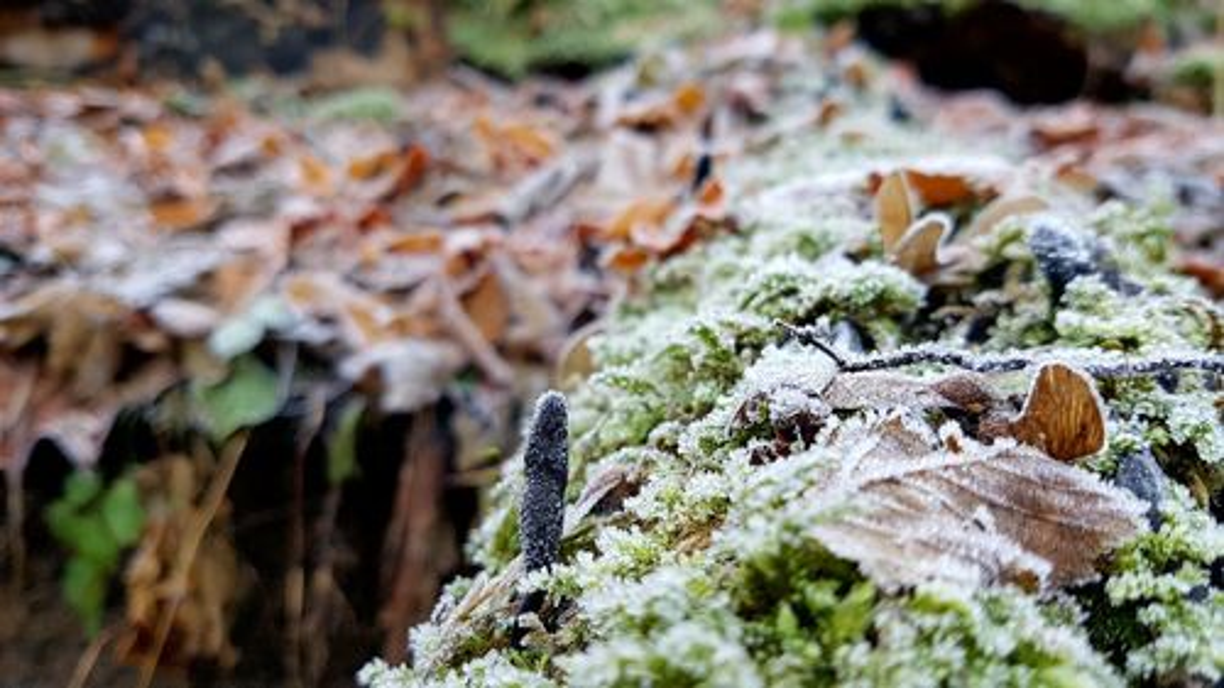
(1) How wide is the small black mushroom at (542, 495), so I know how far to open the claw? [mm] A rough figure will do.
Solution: 8
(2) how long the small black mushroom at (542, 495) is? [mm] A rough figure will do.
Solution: 51
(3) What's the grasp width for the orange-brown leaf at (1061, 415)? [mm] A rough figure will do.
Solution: 18
